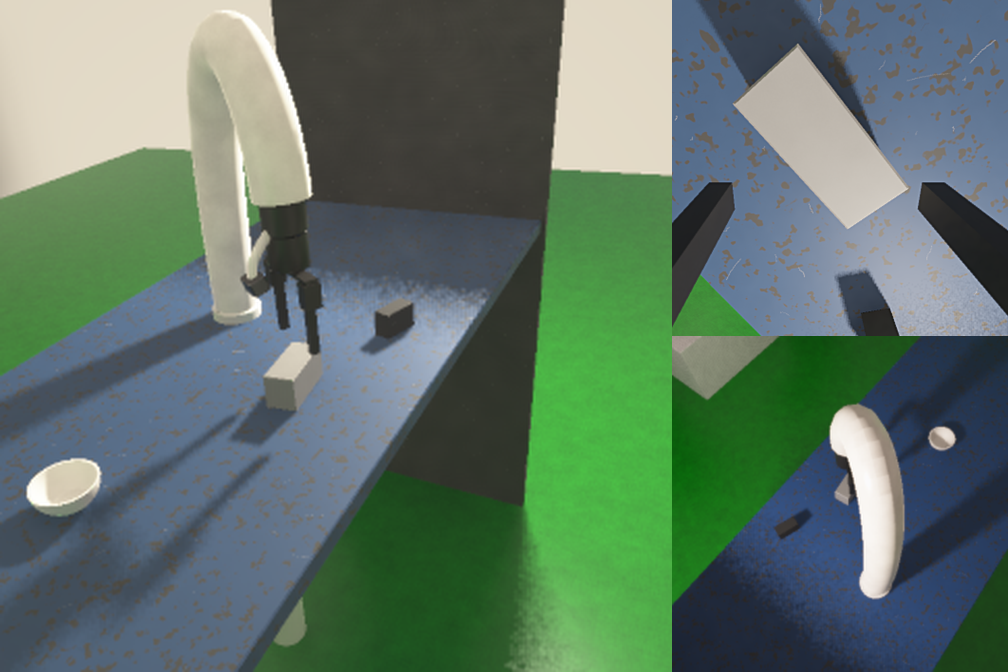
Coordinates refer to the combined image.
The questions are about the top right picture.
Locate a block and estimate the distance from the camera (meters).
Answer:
(820,138), 0.128 meters

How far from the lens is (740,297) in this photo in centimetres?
23.6

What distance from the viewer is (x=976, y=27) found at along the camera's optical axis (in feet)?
0.546

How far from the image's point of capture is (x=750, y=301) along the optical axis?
23.9 cm

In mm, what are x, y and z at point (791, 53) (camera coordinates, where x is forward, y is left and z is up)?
(108, 25, 58)

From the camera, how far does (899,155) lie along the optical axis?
0.644ft

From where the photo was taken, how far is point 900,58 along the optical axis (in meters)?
0.167

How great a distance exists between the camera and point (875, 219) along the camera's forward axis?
218 mm

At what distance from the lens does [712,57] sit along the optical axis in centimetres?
14.7

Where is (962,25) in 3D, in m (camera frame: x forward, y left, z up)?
(0.165, -0.083, 0.100)

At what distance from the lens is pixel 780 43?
0.151m
